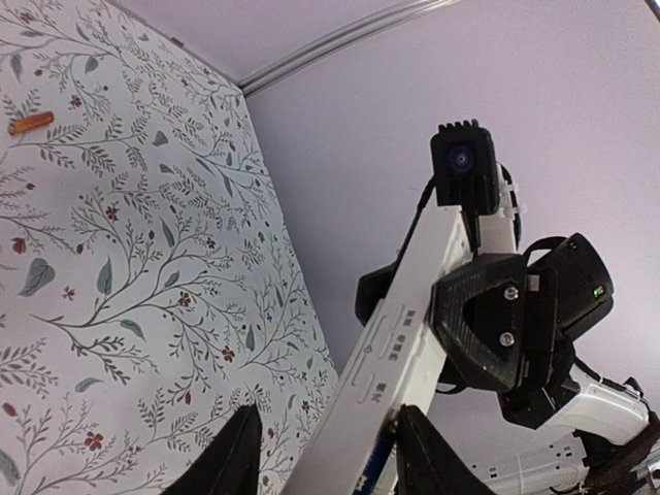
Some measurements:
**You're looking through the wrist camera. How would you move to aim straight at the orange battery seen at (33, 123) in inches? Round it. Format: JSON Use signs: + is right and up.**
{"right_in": -9, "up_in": 3}

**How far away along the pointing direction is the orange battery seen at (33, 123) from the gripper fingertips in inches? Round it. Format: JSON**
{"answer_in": 6}

